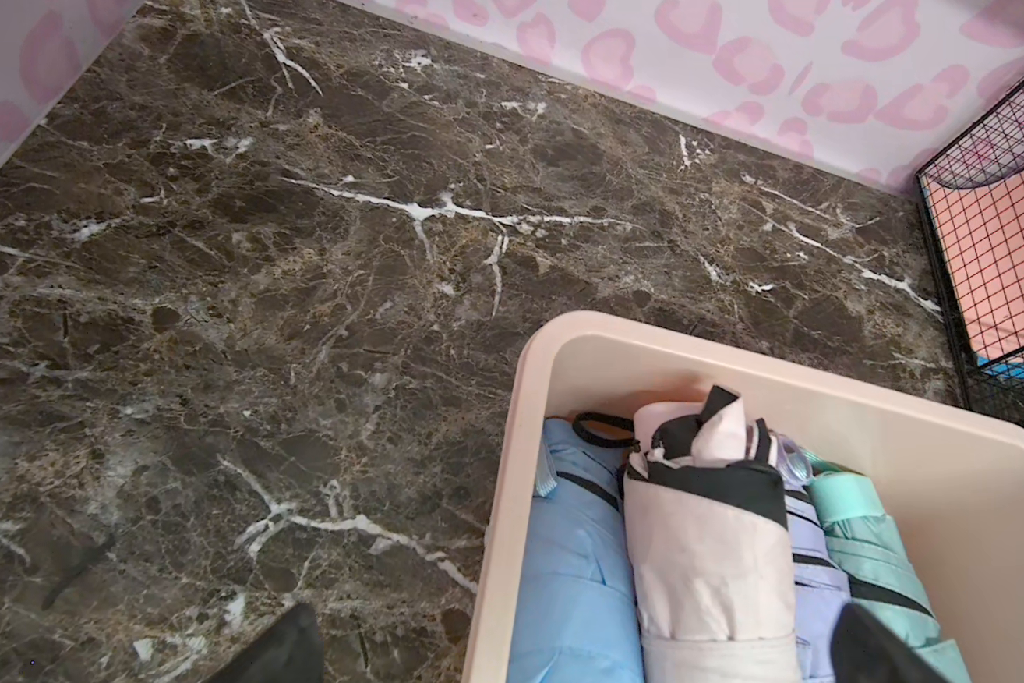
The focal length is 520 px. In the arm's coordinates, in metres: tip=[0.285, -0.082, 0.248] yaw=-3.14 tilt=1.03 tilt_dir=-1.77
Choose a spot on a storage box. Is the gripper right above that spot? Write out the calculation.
Storage box: pixel (895, 424)
Going straight down, the gripper lands at: (486, 643)
Gap right in the image: about 0.211 m
Gap up in the image: about 0.098 m
Image right, in the arm's axes = (cos(yaw), sin(yaw)) = (cos(-3.14), sin(-3.14)) = (-1.000, -0.002)
Image up, in the arm's axes = (-sin(yaw), cos(yaw)) = (0.002, -1.000)
Move = gap right * image right + gap up * image up = 0.211 * (-1.000, -0.002) + 0.098 * (0.002, -1.000) = (-0.211, -0.098) m
Target = tip + move = (0.285, -0.082) + (-0.211, -0.098) = (0.074, -0.180) m
Distance to move = sqrt((-0.211)^2 + (-0.098)^2) = 0.233 m
Lined up (within 0.02 m)? 0.233 >= 0.02, so no
